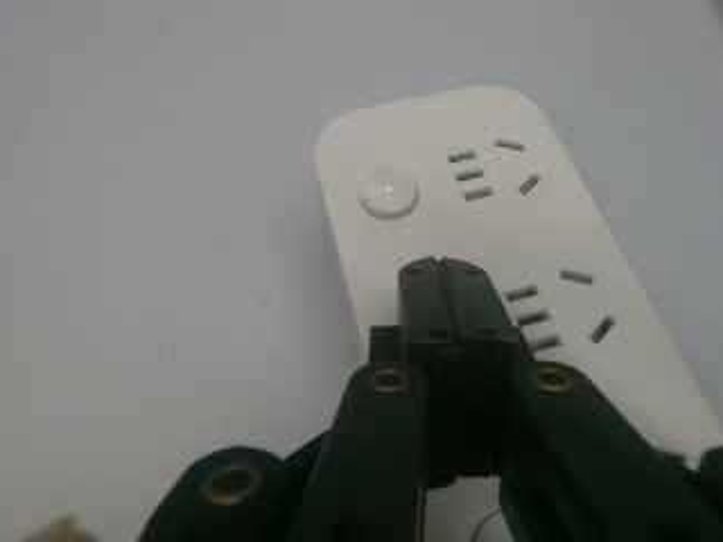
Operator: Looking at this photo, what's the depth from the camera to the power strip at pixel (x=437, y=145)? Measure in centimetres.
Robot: Roughly 14.4 cm from the viewpoint.
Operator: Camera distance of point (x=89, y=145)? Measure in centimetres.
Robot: 18.3 cm or so.
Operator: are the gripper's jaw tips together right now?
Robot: Yes, they're together.
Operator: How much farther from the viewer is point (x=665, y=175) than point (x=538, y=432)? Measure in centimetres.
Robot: 11.1 cm behind.
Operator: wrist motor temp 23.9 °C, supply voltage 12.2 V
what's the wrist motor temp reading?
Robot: The wrist motor temp is 23.9 °C.
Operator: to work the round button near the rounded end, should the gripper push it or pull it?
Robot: Push
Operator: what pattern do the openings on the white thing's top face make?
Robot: They are short dark slots in groups, with three parallel ones beside two angled ones.
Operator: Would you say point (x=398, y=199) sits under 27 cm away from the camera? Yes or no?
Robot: yes
